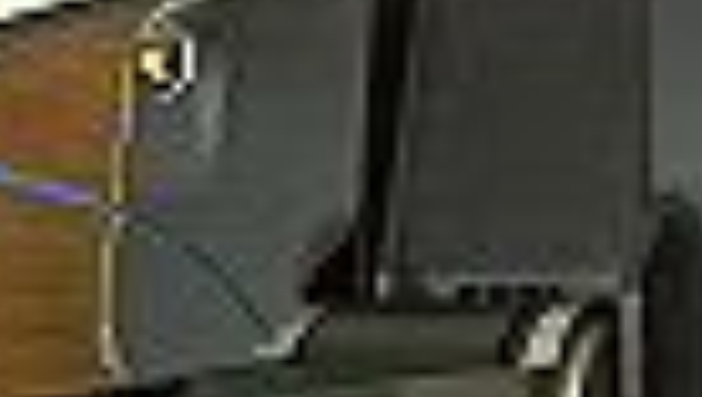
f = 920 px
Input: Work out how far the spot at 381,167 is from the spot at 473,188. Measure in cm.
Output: Around 6.3 centimetres
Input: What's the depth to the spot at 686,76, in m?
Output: Around 0.453 metres
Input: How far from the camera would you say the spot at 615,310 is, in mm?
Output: Around 415 millimetres
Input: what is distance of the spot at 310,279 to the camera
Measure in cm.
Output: Around 58.1 centimetres
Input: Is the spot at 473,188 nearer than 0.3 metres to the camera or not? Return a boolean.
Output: False
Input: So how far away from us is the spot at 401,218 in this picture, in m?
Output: Around 0.591 metres
